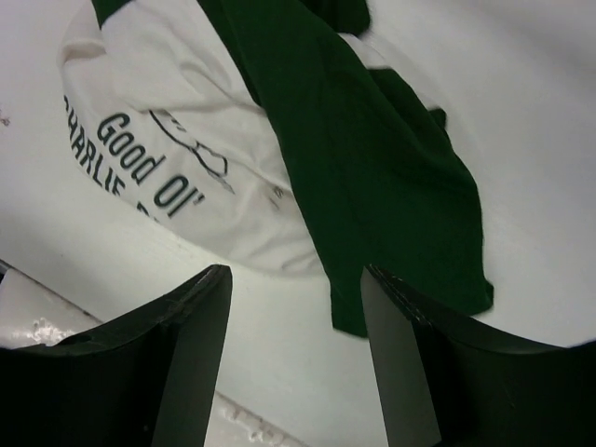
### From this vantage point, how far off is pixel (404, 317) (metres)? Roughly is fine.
0.09 meters.

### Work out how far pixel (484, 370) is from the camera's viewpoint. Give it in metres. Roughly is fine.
0.05 meters.

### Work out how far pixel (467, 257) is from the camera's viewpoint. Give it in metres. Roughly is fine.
0.31 meters.

